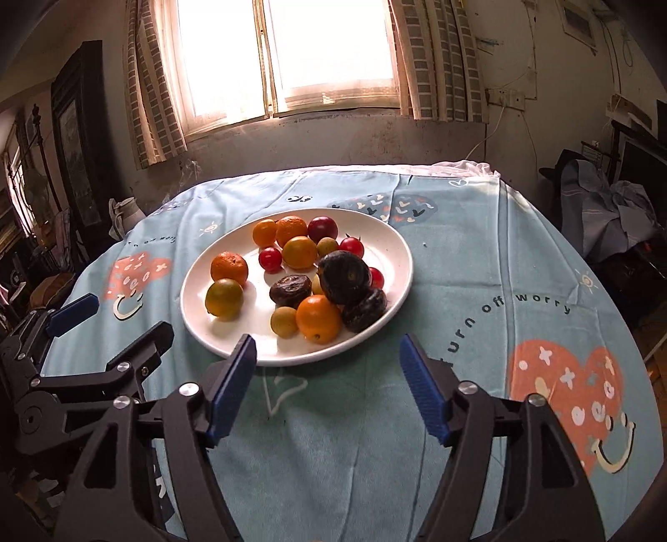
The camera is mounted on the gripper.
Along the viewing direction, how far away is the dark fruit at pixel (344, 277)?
The dark fruit at pixel (344, 277) sits about 202 millimeters away.

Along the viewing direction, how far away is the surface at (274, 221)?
The surface at (274, 221) sits about 338 millimeters away.

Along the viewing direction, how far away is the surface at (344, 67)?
The surface at (344, 67) sits about 800 millimeters away.

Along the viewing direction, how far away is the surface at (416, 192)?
The surface at (416, 192) sits about 390 millimeters away.

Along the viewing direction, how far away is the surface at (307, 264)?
The surface at (307, 264) sits about 291 millimeters away.

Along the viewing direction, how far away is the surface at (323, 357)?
The surface at (323, 357) sits about 176 millimeters away.

